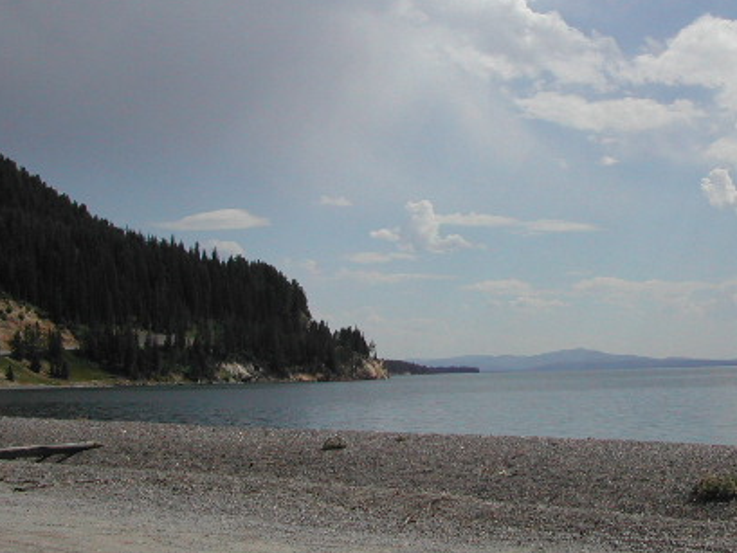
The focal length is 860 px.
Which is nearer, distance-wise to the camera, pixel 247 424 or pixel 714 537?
pixel 714 537

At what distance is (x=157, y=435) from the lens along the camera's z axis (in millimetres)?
42062

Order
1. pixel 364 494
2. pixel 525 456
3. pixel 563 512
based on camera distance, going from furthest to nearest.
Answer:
pixel 525 456
pixel 364 494
pixel 563 512

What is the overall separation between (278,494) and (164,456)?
1106cm

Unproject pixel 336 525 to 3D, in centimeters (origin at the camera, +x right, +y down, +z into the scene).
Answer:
(-66, 538, 1926)

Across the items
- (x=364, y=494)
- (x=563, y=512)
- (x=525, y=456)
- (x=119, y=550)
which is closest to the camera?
(x=119, y=550)

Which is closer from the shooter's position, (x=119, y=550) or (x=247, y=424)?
(x=119, y=550)

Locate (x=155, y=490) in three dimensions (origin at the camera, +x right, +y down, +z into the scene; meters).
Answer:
(-5.70, 5.80, 24.54)

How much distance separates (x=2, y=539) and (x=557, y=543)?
10614 millimetres

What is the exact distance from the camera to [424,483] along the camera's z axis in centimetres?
2596

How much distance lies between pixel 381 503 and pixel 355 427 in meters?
41.3

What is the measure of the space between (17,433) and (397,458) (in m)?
21.6

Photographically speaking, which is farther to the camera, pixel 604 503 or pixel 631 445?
pixel 631 445

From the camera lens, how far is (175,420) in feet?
237

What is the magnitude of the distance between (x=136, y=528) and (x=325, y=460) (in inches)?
527

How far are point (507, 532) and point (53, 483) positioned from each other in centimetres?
1442

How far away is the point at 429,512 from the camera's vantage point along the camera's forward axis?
20.5 meters

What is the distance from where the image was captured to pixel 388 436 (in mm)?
40247

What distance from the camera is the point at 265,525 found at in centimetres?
1921

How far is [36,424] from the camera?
167 ft

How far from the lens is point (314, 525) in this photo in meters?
19.3

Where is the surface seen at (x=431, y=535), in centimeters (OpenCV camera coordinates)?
(130, 522, 1774)

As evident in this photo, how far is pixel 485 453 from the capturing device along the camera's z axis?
32.4 meters
